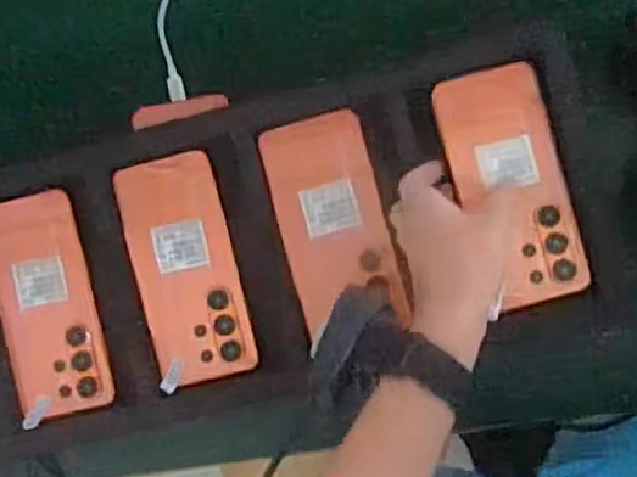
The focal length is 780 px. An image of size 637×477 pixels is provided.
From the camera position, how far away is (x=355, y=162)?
0.570 m

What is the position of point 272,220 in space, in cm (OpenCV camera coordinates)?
(-3.4, -1.3, 58.0)

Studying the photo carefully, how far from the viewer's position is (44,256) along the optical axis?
60.3 cm

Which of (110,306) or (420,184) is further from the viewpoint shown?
(110,306)

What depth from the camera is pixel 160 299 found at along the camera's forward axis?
58.9cm

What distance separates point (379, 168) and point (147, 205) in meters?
0.176

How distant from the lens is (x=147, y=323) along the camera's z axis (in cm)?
59.0

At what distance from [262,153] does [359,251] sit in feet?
0.335

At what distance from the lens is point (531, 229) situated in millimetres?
555

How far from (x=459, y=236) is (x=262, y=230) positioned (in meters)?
0.163

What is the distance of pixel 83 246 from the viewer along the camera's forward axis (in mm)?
598

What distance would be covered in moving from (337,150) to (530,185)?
141 millimetres

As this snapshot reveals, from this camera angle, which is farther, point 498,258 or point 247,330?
point 247,330

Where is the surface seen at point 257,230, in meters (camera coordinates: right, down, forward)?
(-0.045, -0.006, 0.582)

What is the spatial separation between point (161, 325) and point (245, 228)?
9.7 centimetres

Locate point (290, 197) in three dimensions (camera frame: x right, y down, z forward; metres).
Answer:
(-0.021, -0.030, 0.578)

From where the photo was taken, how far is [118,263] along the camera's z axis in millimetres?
595

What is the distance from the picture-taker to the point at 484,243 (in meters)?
0.484

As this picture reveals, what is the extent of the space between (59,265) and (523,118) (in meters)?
0.365

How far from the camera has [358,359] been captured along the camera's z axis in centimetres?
44.2
